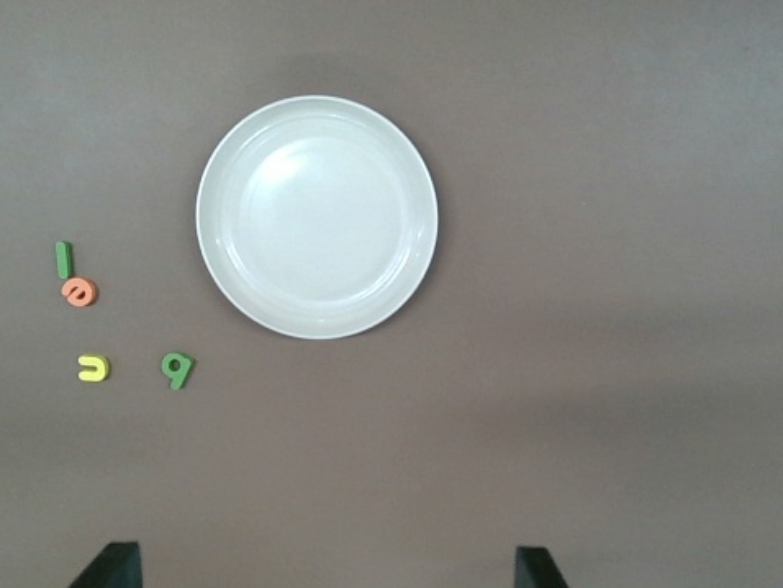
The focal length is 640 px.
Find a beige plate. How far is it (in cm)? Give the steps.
Pixel: (318, 218)
Endpoints: (316, 95), (316, 339)
Size in pixels = 339 − 95 = 244 px
Actual size ≈ 20.0 cm
Depth = focal length × actual size ÷ size in pixels = 640 × 20.0 ÷ 244 = 52.5 cm
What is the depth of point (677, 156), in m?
0.533
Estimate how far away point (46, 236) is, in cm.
54.9
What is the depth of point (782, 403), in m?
0.580
